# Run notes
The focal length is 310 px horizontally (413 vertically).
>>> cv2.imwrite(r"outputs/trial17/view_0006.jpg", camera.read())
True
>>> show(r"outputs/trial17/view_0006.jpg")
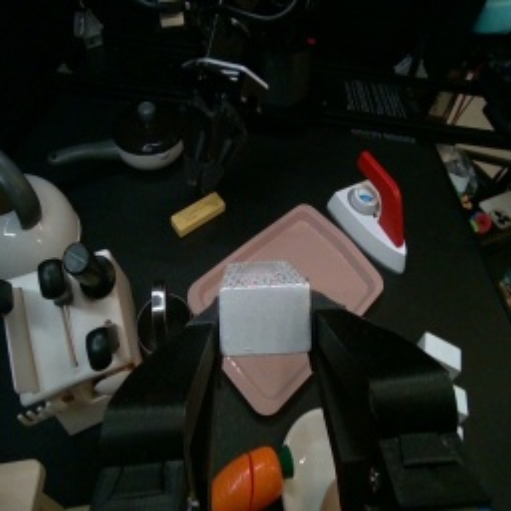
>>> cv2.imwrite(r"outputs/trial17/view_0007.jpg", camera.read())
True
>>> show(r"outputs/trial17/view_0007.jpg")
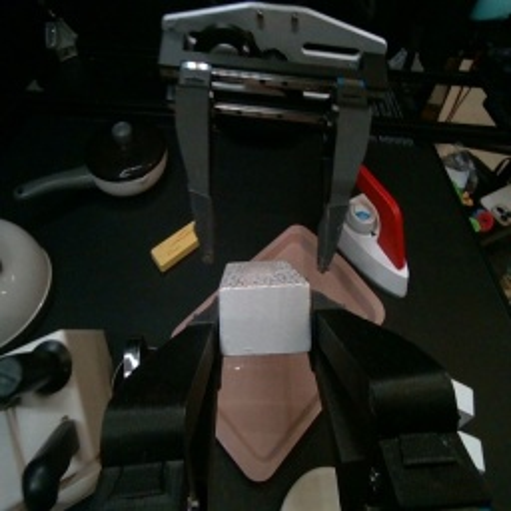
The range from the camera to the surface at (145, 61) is six hundred ninety-three millimetres.
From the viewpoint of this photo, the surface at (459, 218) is four hundred seventy-six millimetres away.
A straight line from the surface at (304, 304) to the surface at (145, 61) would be seven hundred nineteen millimetres long.
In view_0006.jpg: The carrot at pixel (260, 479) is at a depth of two hundred sixty-five millimetres.
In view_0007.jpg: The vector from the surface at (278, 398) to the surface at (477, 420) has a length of two hundred twelve millimetres.
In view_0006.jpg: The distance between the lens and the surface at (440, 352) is three hundred twenty-nine millimetres.
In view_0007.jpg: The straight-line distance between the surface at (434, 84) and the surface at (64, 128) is seven hundred twenty-four millimetres.
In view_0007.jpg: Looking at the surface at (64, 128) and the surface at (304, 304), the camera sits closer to the surface at (304, 304).
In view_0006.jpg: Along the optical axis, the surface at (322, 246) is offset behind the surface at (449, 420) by three hundred seventy-three millimetres.
